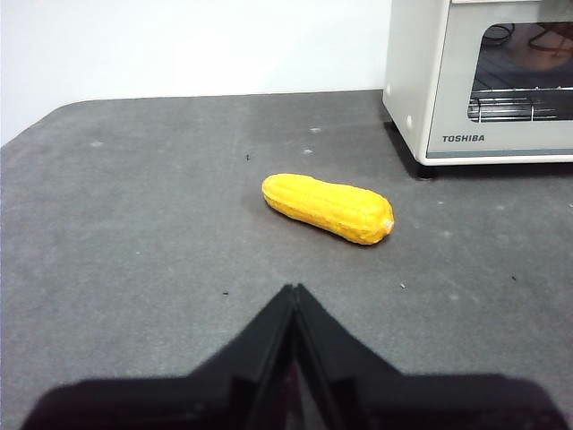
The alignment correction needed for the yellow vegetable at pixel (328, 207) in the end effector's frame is 2.8 centimetres right and 4.2 centimetres down.
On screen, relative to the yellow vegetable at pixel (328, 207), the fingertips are lower.
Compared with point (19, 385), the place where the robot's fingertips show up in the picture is higher.
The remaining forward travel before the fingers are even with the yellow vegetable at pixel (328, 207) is 21.8 centimetres.
